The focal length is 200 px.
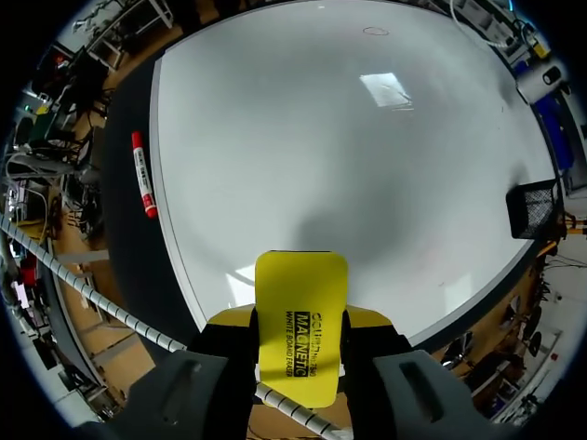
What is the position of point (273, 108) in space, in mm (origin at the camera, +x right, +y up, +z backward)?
(-23, 120, -186)

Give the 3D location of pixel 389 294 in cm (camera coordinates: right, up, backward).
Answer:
(9.6, -7.5, -17.1)

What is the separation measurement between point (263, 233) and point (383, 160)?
138 mm

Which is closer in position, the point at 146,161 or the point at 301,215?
the point at 301,215

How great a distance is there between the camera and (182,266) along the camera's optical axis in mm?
188

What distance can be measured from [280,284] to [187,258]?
14.3 centimetres

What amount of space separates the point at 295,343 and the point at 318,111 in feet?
0.67

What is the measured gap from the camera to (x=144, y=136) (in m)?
0.20

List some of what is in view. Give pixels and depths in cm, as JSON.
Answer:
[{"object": "yellow eraser", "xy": [301, 313], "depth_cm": 9.1}]

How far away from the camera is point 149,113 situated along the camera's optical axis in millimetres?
203

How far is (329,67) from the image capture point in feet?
0.60

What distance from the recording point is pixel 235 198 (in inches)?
7.30

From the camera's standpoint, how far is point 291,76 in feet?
0.61

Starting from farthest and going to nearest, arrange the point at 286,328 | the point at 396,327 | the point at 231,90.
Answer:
the point at 231,90 → the point at 396,327 → the point at 286,328

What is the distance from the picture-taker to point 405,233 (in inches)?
6.75

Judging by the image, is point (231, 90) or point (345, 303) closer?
point (345, 303)

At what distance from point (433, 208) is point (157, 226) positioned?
1.023ft

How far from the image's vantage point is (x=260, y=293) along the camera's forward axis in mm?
94
